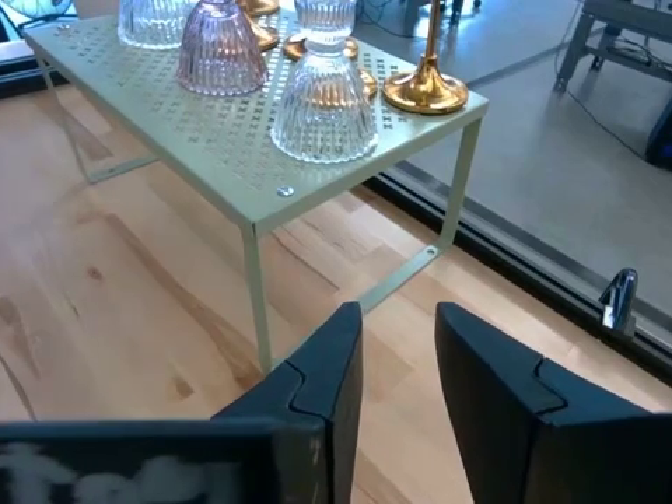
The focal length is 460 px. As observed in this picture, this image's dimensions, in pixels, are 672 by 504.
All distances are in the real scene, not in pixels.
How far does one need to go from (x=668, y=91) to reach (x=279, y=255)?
3360 mm

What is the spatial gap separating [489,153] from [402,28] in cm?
160.7

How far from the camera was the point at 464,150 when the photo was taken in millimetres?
386

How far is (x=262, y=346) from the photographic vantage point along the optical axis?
31.5 centimetres

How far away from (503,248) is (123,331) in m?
0.338

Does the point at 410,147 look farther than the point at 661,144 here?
No

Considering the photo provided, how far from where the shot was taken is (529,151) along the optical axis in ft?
7.257

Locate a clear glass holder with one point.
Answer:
(325, 104)

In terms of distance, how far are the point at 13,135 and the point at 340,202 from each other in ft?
1.307

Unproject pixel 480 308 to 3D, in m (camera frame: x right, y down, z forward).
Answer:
(0.129, 0.050, 0.396)

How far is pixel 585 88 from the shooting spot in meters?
2.740

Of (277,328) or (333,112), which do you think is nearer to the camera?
(333,112)

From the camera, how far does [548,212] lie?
6.165ft

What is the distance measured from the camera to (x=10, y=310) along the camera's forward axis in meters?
0.373

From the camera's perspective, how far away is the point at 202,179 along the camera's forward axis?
0.852 ft

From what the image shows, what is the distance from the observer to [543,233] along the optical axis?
1781mm

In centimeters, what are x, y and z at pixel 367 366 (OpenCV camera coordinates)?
(2.5, 8.8, 35.0)

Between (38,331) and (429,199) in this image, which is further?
(429,199)
